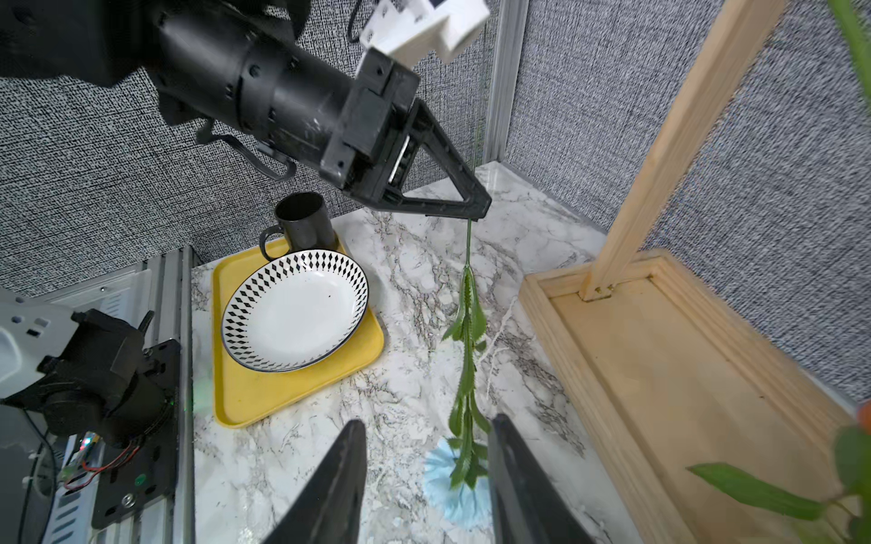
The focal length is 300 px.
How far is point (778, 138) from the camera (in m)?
0.381
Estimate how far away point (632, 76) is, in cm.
50.6
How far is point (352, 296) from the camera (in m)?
0.486
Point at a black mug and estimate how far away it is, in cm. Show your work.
Location: (310, 221)
Opposite edges: (290, 195), (299, 250)
Size in the image = sqrt((299 - 290)**2 + (250 - 195)**2) = 56 px
True size ~ 9.7 cm
Distance = focal length * true size / size in the image = 300 * 9.7 / 56 = 52.0 cm
